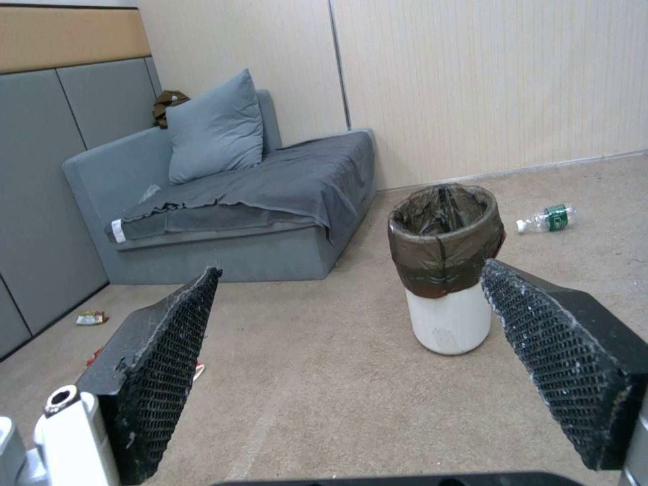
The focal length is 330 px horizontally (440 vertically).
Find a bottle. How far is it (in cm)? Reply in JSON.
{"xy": [557, 217], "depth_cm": 111.2}
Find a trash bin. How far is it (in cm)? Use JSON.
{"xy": [455, 240], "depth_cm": 71.4}
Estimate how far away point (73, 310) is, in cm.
171.2
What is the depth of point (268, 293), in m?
1.33
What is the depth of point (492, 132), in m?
1.61
